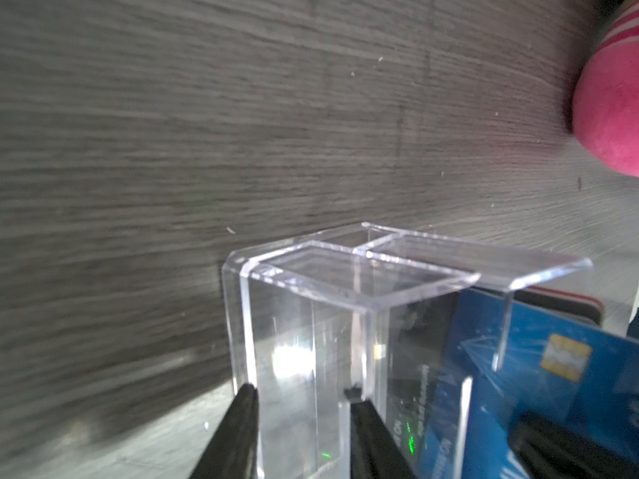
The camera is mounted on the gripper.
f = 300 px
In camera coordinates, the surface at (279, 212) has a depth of 4.0 inches.
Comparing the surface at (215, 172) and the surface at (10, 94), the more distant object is the surface at (215, 172).
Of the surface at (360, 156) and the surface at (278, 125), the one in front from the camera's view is the surface at (278, 125).
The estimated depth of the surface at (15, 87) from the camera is 2.3 inches.
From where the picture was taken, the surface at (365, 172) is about 4.7 inches away.
